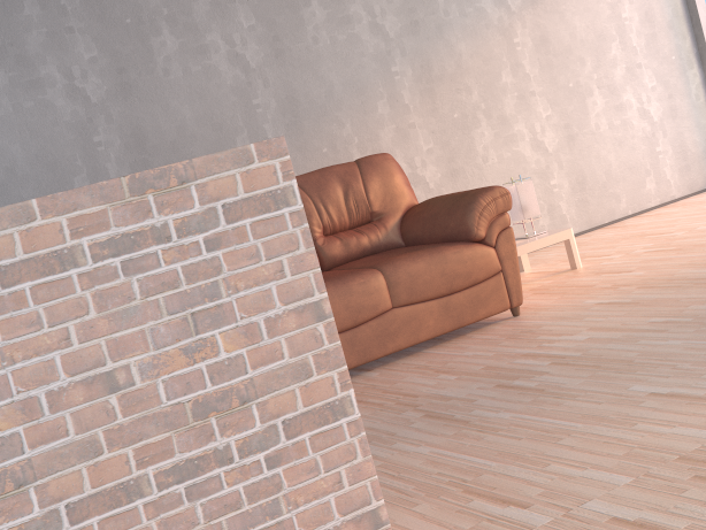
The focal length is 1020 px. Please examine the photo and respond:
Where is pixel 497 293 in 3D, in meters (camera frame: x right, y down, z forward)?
(0.70, 0.14, 5.02)

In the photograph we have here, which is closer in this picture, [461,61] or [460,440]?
[460,440]

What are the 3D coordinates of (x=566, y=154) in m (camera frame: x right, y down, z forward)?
(1.54, -0.80, 7.50)

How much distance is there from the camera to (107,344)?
7.22ft

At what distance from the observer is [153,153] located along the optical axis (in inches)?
237

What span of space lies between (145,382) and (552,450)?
4.30ft

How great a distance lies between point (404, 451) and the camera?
3358mm

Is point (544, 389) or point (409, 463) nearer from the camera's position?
point (409, 463)

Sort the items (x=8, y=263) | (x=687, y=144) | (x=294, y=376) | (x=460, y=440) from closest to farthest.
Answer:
1. (x=8, y=263)
2. (x=294, y=376)
3. (x=460, y=440)
4. (x=687, y=144)

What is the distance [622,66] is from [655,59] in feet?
1.13

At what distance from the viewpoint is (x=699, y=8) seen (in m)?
8.06

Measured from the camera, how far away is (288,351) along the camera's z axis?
7.88 feet

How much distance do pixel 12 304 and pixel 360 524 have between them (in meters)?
0.98

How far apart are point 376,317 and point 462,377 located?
27.4 inches

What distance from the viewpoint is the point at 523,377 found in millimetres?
3896

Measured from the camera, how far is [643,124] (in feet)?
25.7

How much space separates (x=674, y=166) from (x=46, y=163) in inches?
188

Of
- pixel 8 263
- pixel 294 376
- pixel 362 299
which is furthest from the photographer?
pixel 362 299

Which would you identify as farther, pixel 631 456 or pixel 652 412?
pixel 652 412

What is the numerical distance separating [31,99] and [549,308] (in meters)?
3.09

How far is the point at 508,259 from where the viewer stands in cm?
506

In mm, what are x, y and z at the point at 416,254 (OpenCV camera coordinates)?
(301, -50, 4873)

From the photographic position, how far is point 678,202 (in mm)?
7846
